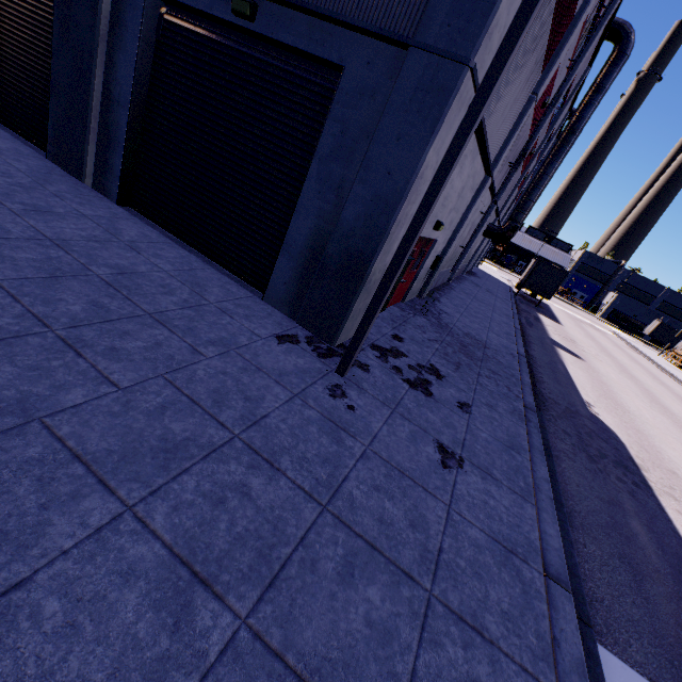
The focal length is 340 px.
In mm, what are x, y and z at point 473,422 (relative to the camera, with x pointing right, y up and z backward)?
(2553, -1569, -6562)

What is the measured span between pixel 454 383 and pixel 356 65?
6.38m

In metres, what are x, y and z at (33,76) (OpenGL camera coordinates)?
(-8.55, 7.37, -9.48)

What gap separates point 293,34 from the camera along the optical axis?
5.93m

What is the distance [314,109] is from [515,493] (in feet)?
24.5

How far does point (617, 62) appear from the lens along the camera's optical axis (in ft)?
63.1

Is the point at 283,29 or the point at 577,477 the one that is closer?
the point at 283,29

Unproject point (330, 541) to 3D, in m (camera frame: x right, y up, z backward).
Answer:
(-0.10, -1.91, -3.25)

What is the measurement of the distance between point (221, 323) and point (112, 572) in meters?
3.94

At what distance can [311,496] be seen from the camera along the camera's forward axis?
142 inches

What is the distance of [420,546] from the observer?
11.9ft

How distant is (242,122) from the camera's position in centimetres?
710

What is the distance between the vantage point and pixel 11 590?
210 cm

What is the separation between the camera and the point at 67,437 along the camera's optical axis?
10.00ft

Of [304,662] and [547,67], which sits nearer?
[304,662]

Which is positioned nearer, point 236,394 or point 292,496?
point 292,496

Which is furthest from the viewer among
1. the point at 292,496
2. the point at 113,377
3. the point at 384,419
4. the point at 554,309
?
the point at 554,309

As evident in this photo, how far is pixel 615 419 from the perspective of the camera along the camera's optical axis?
11.8m

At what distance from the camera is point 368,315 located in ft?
18.0

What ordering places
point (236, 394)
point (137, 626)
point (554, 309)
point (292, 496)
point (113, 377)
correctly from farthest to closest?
point (554, 309) → point (236, 394) → point (113, 377) → point (292, 496) → point (137, 626)

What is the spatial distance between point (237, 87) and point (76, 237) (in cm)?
432

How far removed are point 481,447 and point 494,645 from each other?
315 cm

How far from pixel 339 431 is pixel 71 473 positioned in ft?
9.48
